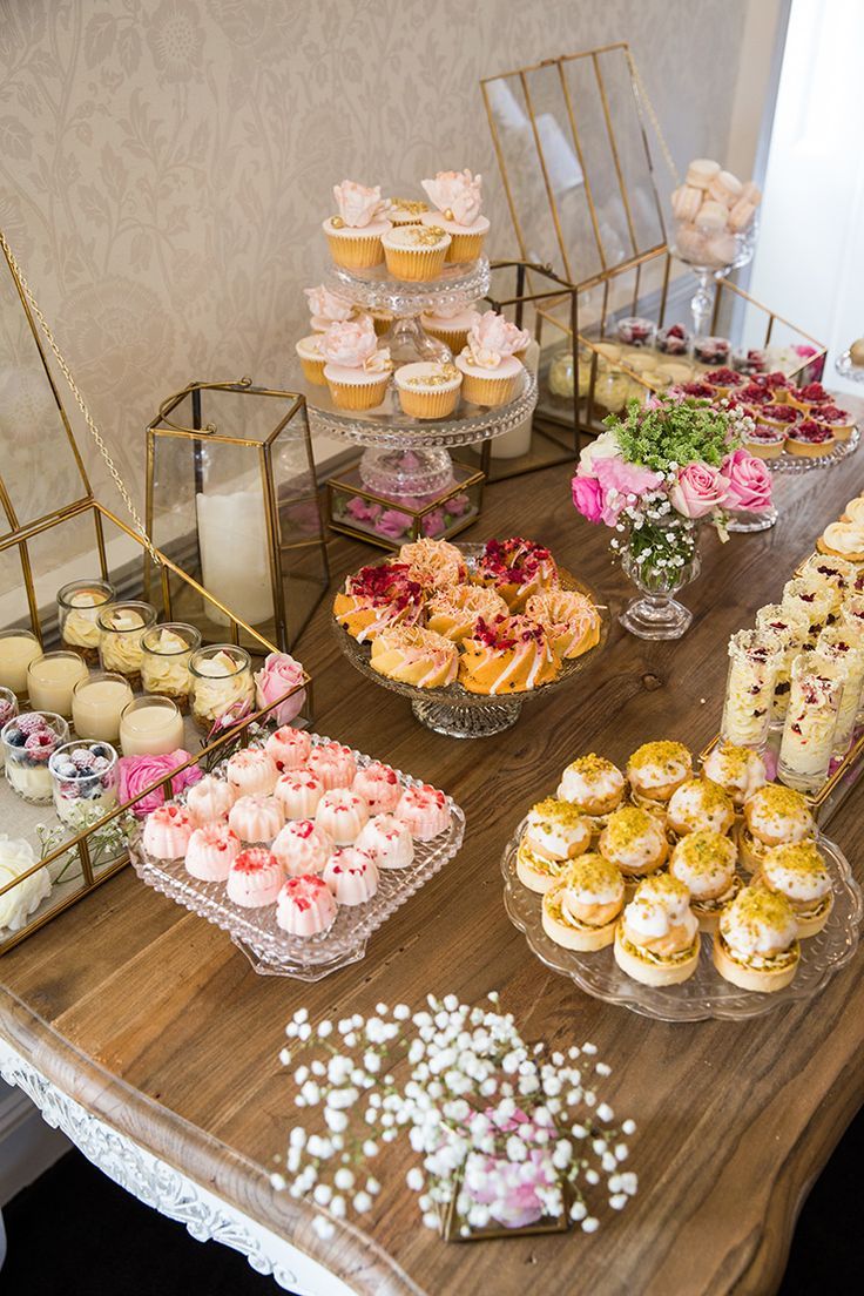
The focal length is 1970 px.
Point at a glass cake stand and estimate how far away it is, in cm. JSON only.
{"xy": [262, 920], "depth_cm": 149.2}
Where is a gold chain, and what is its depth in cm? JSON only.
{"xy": [653, 119], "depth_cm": 250.8}
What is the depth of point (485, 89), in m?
2.178
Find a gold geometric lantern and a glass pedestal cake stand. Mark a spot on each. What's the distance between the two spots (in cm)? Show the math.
Gold geometric lantern: pixel (237, 506), depth ≈ 177.1 cm
Glass pedestal cake stand: pixel (456, 697), depth ≈ 164.2 cm
Difference in the image plane ≈ 25.8 cm
Depth difference = 177.1 − 164.2 = 12.9 cm
Total distance = √(difference in the image plane² + depth difference²) = √(25.8² + 12.9²) = 28.8 cm
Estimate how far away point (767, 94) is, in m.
2.717
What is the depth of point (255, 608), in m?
1.805
